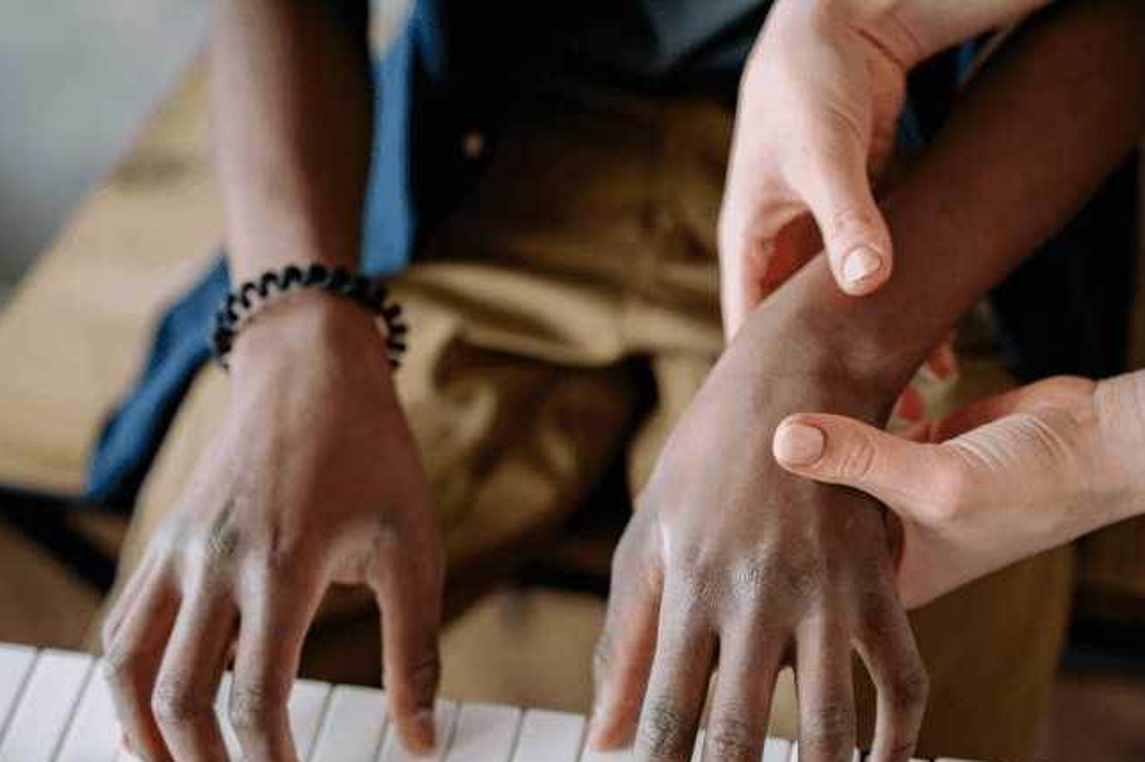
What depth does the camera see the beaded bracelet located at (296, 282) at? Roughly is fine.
approx. 0.73 meters
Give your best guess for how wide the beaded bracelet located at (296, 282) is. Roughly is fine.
approx. 0.07 meters
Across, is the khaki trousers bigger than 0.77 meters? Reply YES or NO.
NO
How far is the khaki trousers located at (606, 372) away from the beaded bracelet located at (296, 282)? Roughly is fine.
approx. 0.15 meters
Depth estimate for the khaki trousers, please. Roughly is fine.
approx. 0.81 meters
